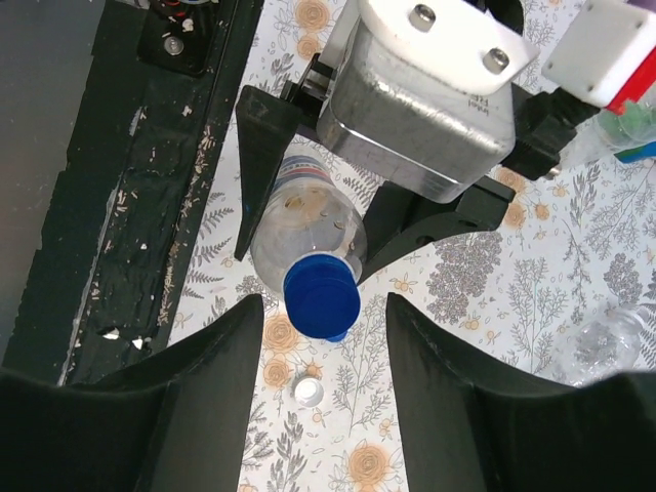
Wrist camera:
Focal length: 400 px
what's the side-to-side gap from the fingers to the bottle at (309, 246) Left by 0.8 centimetres
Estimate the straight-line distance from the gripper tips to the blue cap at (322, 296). 0.9 centimetres
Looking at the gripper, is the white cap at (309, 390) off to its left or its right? Left
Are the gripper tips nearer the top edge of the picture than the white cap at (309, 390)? Yes
